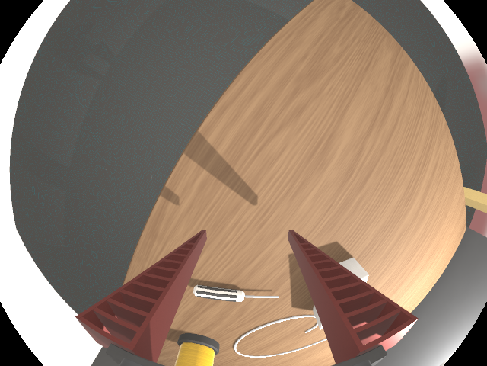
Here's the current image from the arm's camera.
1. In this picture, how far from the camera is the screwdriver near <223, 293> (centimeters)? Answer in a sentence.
The distance between the lens and the screwdriver near <223, 293> is 19 cm.
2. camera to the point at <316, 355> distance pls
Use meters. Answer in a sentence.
The point at <316, 355> is at a depth of 0.27 m.
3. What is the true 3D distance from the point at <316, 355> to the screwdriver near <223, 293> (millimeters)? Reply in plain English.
Straight-line distance, the point at <316, 355> to the screwdriver near <223, 293>: 429 mm.
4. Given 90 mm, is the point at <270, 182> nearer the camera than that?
no
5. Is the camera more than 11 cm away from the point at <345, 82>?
yes
